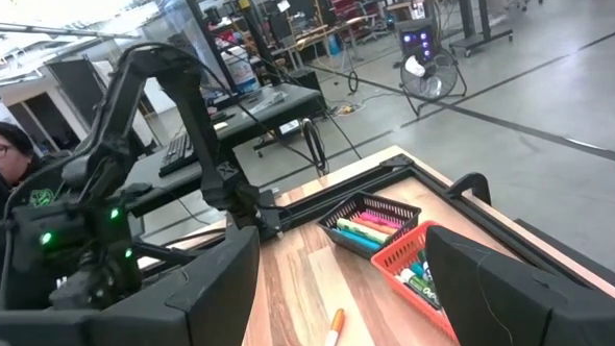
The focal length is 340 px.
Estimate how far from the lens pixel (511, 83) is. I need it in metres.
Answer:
3.228 metres
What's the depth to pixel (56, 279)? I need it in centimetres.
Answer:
42.2 centimetres
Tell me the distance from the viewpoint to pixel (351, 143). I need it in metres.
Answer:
3.276 metres
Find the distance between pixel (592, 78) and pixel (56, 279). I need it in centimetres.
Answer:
365.9 centimetres
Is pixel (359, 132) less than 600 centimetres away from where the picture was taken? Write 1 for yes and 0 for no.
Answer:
1
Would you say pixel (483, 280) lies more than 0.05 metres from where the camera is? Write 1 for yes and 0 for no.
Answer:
1
